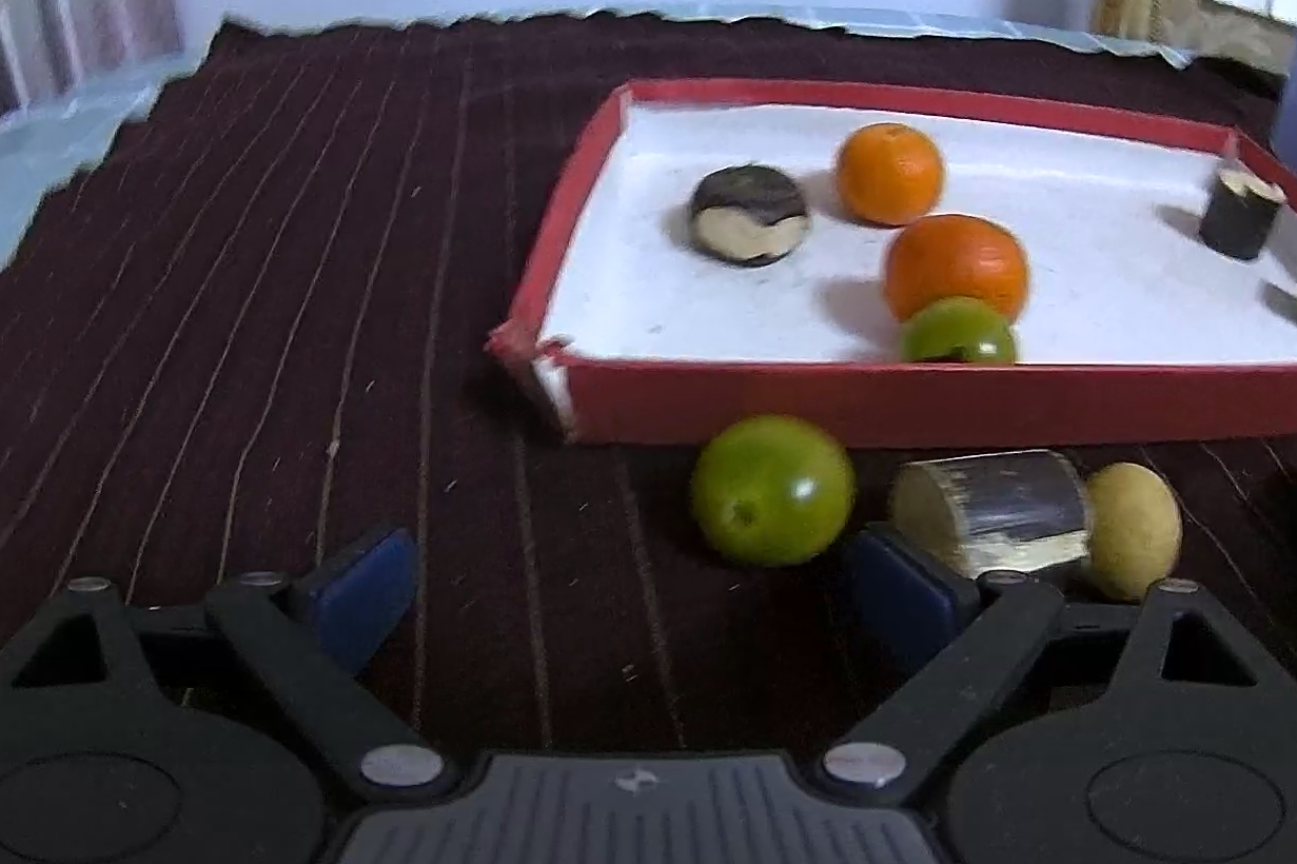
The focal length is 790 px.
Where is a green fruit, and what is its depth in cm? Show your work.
Position in the image: (774, 482)
Edge pixels: (690, 490), (855, 490)
Size in the image = 855 − 690 = 165 px
Actual size ≈ 3.4 cm
Distance = focal length × actual size / size in the image = 790 × 3.4 / 165 = 16.3 cm
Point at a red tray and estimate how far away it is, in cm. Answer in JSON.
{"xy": [1148, 334], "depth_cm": 22.3}
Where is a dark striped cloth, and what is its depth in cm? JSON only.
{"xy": [223, 358], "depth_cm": 23.3}
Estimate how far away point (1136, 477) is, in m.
0.150
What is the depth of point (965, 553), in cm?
13.7
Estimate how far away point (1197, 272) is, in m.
0.253
